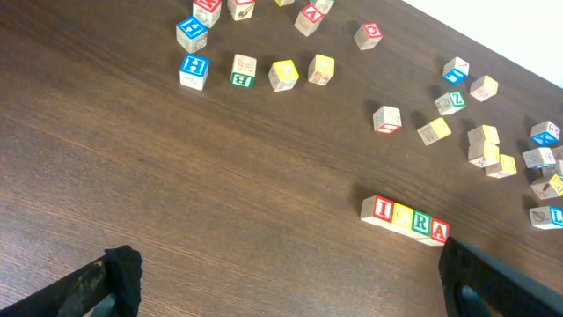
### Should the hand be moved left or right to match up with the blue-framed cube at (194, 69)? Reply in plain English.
That's left.

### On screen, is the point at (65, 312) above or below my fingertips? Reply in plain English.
The point at (65, 312) appears below the fingertips in the camera image.

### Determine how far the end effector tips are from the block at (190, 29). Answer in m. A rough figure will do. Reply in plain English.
It's 0.37 metres.

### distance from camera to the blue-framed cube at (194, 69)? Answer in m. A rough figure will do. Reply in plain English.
I'd estimate 0.36 metres.

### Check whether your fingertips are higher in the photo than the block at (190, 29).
No.

